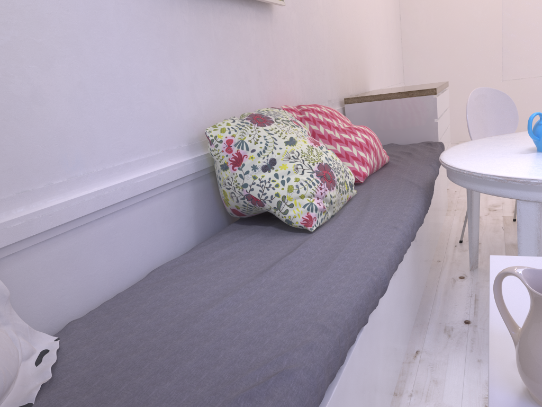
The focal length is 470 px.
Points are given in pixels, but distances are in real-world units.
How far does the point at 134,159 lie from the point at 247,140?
43 cm

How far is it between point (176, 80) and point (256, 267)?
772mm

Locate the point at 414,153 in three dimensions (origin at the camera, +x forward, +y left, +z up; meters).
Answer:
(2.91, -0.89, 0.31)

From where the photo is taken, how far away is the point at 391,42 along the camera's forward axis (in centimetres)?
544

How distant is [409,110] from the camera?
3331 mm

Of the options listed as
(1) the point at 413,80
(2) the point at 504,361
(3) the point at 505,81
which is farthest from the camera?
(1) the point at 413,80

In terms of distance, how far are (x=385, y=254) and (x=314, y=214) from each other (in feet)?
1.13

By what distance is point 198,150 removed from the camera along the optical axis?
1.82 metres

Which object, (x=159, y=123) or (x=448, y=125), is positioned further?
(x=448, y=125)

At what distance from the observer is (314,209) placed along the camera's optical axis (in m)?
1.65

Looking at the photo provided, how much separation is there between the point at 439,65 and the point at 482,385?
5192mm

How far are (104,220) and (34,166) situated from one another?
0.89ft

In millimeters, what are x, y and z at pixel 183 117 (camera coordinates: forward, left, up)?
(1753, 327, 321)

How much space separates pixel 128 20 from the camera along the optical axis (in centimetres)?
149

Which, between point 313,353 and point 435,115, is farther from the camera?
point 435,115

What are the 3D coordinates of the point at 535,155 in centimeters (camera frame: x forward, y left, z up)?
(173, -98, 18)

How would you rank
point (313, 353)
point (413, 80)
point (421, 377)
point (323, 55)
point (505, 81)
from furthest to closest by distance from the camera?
point (413, 80), point (505, 81), point (323, 55), point (421, 377), point (313, 353)

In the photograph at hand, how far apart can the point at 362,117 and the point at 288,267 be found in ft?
7.74

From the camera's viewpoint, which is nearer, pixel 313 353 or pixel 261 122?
pixel 313 353

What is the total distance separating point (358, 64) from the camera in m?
4.05

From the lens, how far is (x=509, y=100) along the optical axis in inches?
106

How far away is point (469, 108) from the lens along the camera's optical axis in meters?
2.53

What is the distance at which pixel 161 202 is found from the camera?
5.35 ft
